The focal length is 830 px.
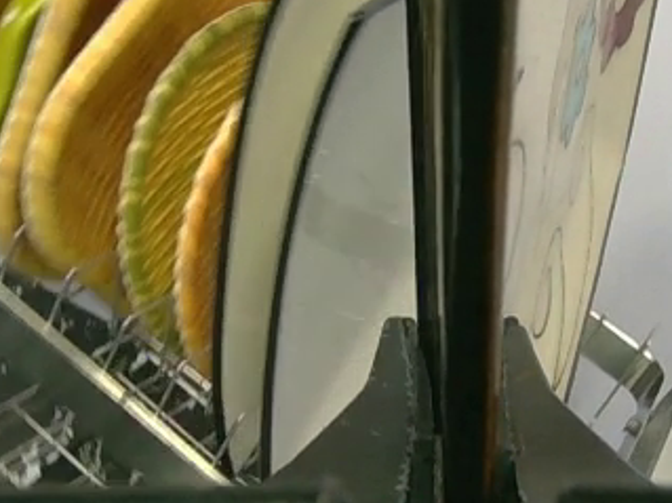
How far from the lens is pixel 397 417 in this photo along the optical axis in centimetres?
9.8

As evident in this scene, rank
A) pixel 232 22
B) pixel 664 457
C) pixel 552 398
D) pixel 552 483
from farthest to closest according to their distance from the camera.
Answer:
pixel 232 22, pixel 664 457, pixel 552 398, pixel 552 483

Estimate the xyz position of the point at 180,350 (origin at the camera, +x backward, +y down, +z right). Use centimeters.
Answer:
(-36.3, 4.1, -6.4)

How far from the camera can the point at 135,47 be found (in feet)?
1.087

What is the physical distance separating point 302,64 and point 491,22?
195 millimetres

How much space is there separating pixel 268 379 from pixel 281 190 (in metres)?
0.066

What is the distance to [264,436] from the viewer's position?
0.302 m

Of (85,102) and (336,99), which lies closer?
(336,99)

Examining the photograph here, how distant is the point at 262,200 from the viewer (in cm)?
27.2

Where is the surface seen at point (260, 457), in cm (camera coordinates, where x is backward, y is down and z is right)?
(-30.8, 7.4, -2.6)

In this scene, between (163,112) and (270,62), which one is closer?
(270,62)

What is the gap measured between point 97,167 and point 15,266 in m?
0.057

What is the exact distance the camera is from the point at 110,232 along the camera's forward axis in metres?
0.361

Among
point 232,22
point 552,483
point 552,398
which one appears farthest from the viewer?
point 232,22

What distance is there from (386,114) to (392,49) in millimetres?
22

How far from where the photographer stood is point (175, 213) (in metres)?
0.352

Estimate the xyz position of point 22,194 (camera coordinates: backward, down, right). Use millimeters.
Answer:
(-328, -21, -115)

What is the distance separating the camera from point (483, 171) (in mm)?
75

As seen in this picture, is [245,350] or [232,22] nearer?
[245,350]

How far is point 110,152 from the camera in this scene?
34.5 centimetres

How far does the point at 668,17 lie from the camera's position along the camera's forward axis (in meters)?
0.519

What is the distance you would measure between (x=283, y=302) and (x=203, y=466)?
0.083m

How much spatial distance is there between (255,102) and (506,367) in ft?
0.537
